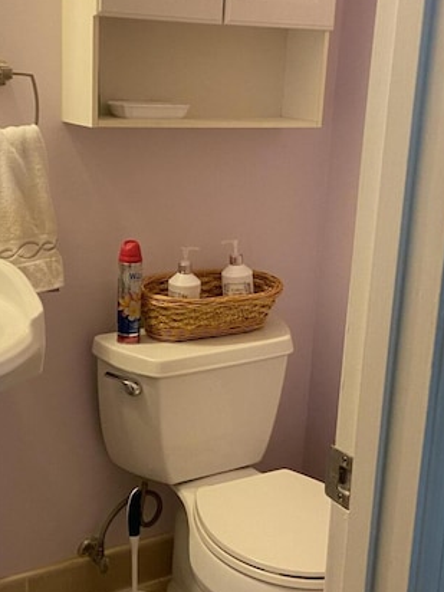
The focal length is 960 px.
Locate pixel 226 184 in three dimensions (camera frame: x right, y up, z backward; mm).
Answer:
(10, 270, -2332)

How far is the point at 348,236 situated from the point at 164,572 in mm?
993

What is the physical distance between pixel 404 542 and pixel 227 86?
61.3 inches

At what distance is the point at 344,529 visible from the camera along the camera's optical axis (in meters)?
0.98

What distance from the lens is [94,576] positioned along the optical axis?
7.83 feet

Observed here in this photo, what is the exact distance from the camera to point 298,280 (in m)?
2.53

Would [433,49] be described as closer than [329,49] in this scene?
Yes

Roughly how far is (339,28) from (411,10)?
1659 mm

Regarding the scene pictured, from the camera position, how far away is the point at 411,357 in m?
0.86

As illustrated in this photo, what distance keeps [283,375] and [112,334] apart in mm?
433

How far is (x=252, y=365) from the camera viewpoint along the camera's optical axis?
2179mm

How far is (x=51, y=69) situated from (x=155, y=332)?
0.61m

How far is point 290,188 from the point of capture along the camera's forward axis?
8.04ft

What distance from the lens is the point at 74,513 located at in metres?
2.32

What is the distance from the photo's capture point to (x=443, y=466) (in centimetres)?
88

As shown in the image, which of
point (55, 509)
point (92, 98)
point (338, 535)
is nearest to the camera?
point (338, 535)

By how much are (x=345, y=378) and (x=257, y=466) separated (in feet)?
5.50

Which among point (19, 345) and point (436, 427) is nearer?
point (436, 427)

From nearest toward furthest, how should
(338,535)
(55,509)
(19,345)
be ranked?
1. (338,535)
2. (19,345)
3. (55,509)

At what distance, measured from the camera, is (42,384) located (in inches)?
86.2

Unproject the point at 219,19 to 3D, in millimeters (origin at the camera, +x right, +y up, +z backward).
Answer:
(-6, 581, -2017)

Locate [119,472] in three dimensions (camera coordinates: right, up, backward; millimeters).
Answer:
(-252, -434, -2369)
